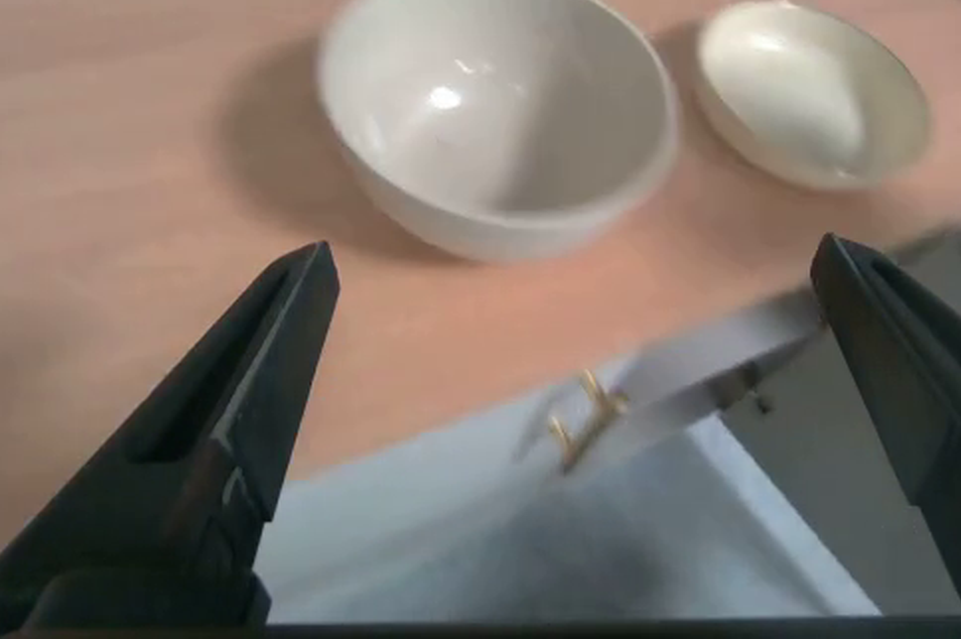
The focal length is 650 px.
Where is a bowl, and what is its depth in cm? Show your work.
Position in the image: (813, 100)
Edges: (697, 42), (921, 154)
Apparent span = √((921 - 697)² + (154 - 42)²) = 250 px
Real span ≈ 14.3 cm
Depth = focal length × real span / apparent span = 650 × 14.3 / 250 = 37.2 cm
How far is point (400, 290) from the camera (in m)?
0.290
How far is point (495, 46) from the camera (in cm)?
32.0
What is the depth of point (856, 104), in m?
0.410
